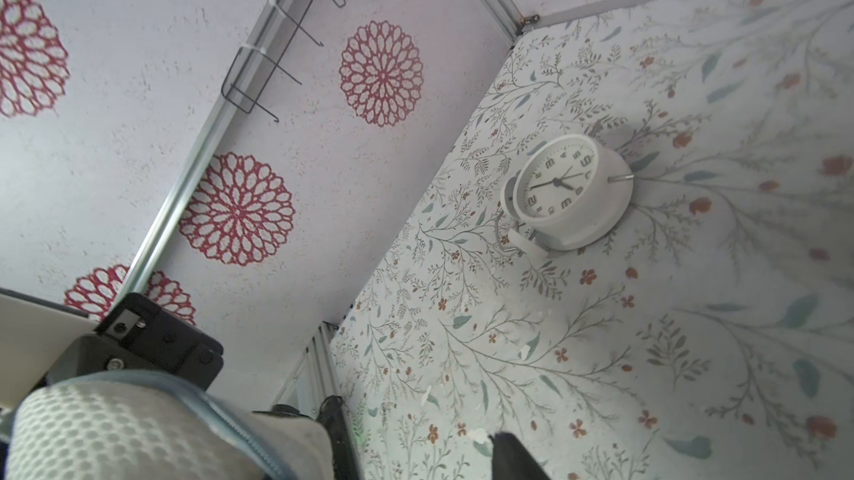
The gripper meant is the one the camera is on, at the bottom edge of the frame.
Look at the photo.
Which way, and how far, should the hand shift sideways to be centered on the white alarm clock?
The horizontal offset in the image from the tool tip to the white alarm clock is 16.8 cm right.
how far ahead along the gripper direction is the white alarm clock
The approach-axis offset between the TCP and the white alarm clock is 28.6 cm.
